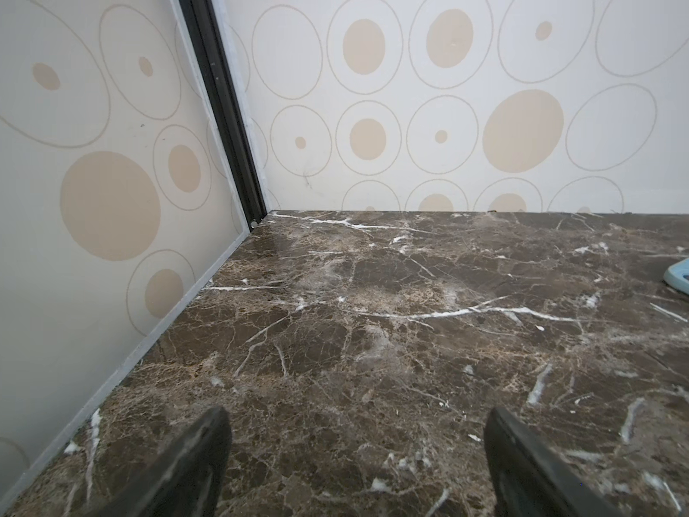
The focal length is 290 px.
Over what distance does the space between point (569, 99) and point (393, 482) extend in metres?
0.467

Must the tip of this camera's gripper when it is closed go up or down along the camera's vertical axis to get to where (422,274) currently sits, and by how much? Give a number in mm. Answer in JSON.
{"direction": "up", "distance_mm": 34}

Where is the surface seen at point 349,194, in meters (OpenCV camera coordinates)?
(0.009, -0.104, 0.505)

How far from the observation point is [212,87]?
1.407ft

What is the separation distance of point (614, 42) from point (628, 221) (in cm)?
20.8

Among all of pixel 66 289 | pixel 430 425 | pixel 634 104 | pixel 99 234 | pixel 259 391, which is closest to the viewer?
pixel 430 425

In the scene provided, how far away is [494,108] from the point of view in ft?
1.298

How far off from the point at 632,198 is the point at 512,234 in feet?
0.719

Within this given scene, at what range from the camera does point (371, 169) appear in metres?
0.475

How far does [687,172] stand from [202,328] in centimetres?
65.5

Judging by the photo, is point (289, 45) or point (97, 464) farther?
point (289, 45)

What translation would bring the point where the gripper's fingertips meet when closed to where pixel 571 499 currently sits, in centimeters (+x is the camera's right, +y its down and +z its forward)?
(4.4, -0.4, -3.6)

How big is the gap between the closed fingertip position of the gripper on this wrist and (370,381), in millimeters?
145

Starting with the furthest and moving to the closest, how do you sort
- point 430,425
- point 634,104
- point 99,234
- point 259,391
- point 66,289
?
point 634,104 > point 99,234 > point 66,289 > point 259,391 > point 430,425

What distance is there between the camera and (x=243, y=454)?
200 mm

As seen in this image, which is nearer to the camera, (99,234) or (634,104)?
(99,234)

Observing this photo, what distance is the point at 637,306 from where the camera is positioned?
0.849 ft

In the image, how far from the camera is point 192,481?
0.076 meters

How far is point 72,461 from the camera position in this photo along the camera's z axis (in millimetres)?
211

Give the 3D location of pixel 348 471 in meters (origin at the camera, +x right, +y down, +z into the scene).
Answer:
(0.003, 0.126, 0.184)

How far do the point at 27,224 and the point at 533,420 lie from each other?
0.413m

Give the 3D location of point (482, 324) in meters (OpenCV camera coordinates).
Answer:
(0.129, 0.057, 0.263)

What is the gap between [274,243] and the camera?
420 millimetres

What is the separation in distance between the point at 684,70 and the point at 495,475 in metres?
0.520

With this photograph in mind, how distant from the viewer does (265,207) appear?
549mm

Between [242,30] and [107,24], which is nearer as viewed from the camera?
[107,24]

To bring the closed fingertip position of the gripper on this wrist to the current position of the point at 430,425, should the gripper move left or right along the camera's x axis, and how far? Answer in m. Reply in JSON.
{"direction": "right", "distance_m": 0.057}
